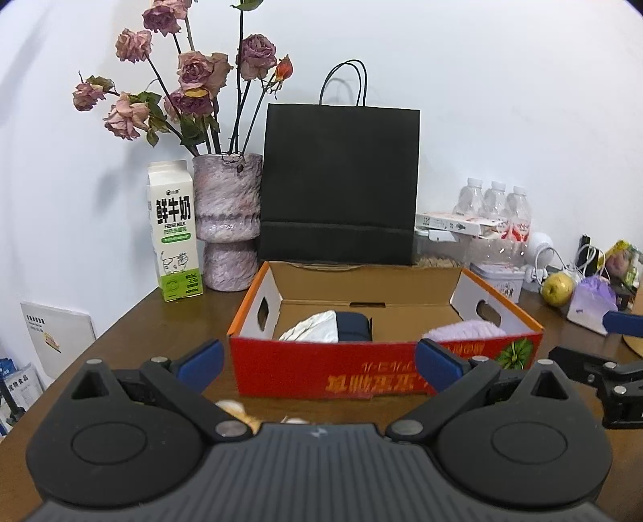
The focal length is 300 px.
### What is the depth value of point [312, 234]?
~48.7 centimeters

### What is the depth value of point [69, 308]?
~66.3 centimeters

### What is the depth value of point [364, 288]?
~47.2 centimeters

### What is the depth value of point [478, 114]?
~51.5 centimeters

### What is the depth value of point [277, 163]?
~45.8 centimeters

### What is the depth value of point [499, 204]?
~56.0 centimeters

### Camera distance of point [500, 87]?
~49.0 centimeters

